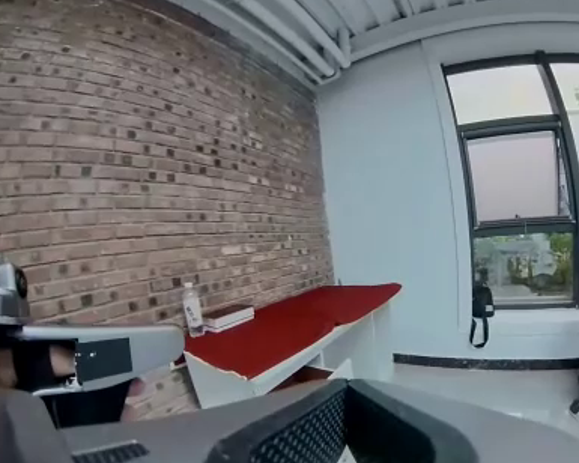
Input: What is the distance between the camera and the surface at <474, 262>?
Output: Close to 4.4 feet.
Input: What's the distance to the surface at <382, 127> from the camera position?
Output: Roughly 5.7 feet from the viewpoint.
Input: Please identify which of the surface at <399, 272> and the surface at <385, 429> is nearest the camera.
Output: The nearer one is the surface at <385, 429>.
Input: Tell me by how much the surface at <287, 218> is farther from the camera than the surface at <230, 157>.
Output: Around 1.0 feet deeper.
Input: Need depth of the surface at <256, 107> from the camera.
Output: Approximately 5.0 feet.
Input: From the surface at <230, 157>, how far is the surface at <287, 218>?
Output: approx 1.8 feet
